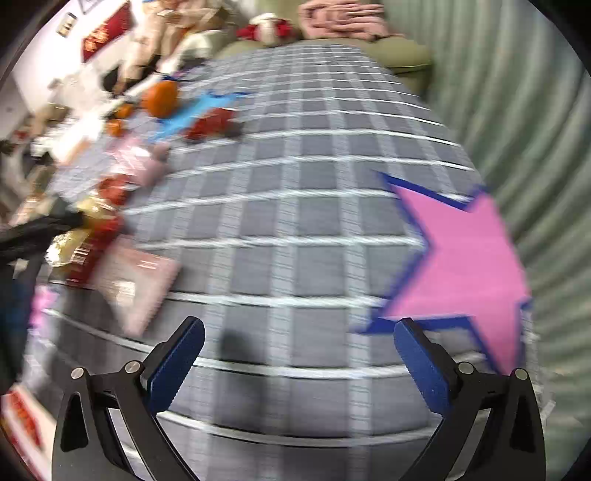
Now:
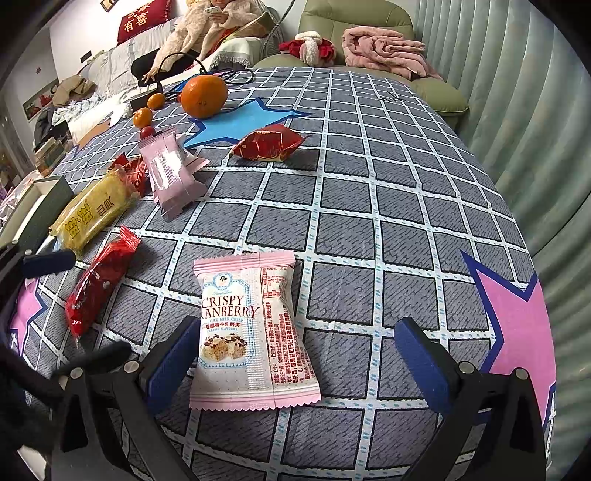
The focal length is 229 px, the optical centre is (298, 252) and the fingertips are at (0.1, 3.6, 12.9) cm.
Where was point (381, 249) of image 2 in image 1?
[298, 182]
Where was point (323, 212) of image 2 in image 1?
[252, 164]
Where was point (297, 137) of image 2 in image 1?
[235, 114]
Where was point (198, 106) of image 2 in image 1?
[156, 109]
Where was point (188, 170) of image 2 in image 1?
[152, 160]
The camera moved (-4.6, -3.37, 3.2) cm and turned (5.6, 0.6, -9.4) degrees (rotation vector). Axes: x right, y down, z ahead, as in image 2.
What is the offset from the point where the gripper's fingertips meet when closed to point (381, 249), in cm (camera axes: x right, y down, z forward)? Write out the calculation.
In image 1: (298, 182)
Lens distortion: small
Without the rotation = (298, 182) rotated by (-5.6, -0.6, 9.4) degrees = (305, 206)
Shift in x = 305 - 381 = -76 px
Pixels from centre = 305 - 298 = 7 px
Depth = (focal length × move right - pixels from centre × move ahead) / shift = (229 × (-4.6) - 7 × 3.2) / (-76) = (-1053.4 - 22.4) / (-76) = -1075.8 / (-76) = 14.2 cm
Right of the camera ≈ 5.4 cm
Down from the camera ≈ -0.2 cm
Offset = (right, down, depth) - fingertips = (5.4, -0.2, 14.2) - (0.1, 3.6, 12.9) = (5.3, -3.8, 1.3) cm
Between the fingers? no
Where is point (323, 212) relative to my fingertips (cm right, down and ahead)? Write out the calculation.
In image 1: (252, 164)
Lens distortion: small
Without the rotation = (252, 164) rotated by (-5.6, -0.6, 9.4) degrees = (264, 182)
Shift in x = 264 - 323 = -59 px
Pixels from centre = 264 - 298 = -34 px
Depth = (focal length × move right - pixels from centre × move ahead) / shift = (229 × (-4.6) - (-34) × 3.2) / (-59) = (-1053.4 - (-108.8)) / (-59) = -944.6 / (-59) = 16.0 cm
Right of the camera = (x - centre x) × depth / focal length = (323 - 298) × 16.0 / 229 = 1.7 cm
Down from the camera = (y - centre y) × depth / focal length = (212 - 252) × 16.0 / 229 = -2.8 cm
Offset = (right, down, depth) - fingertips = (1.7, -2.8, 16.0) - (0.1, 3.6, 12.9) = (1.6, -6.4, 3.1) cm
Between the fingers? no
